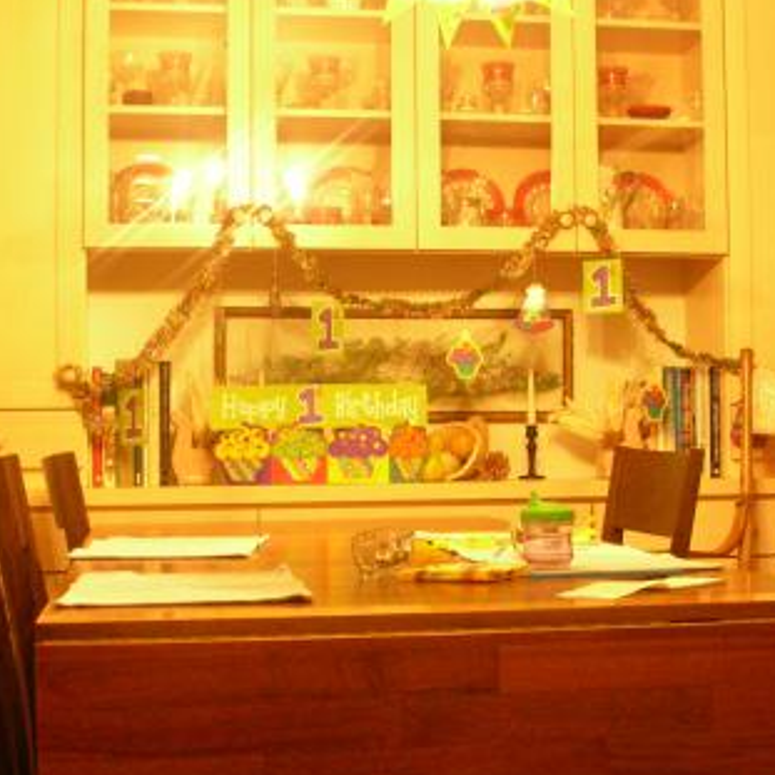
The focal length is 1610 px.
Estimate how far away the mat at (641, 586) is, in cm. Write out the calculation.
Edges: (561, 593), (719, 583)
True size: about 20.2 cm
Size in the image = sqrt((719 - 561)^2 + (593 - 583)^2) = 158 px
Depth = focal length * true size / size in the image = 1610 * 20.2 / 158 = 205.8 cm
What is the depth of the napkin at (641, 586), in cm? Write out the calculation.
Edges: (561, 593), (719, 582)
True size: about 20.2 cm
Size in the image = sqrt((719 - 561)^2 + (593 - 582)^2) = 158 px
Depth = focal length * true size / size in the image = 1610 * 20.2 / 158 = 205.8 cm
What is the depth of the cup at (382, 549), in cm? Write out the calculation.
Edges: (351, 546), (412, 546)
True size: about 8.7 cm
Size in the image = 412 - 351 = 61 px
Depth = focal length * true size / size in the image = 1610 * 8.7 / 61 = 229.6 cm
